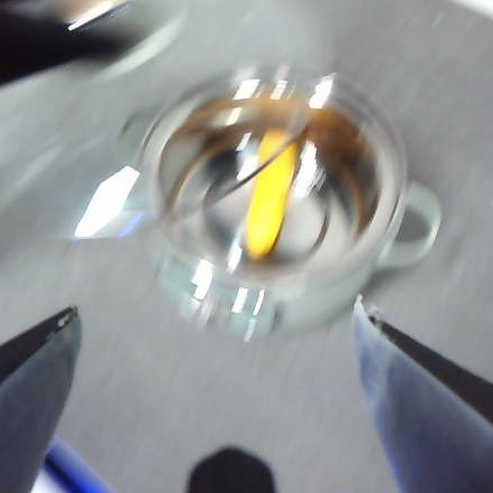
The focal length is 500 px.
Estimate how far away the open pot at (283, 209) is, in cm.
45.5
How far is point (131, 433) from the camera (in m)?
0.480
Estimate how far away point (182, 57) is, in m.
0.690
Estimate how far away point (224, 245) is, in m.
0.537
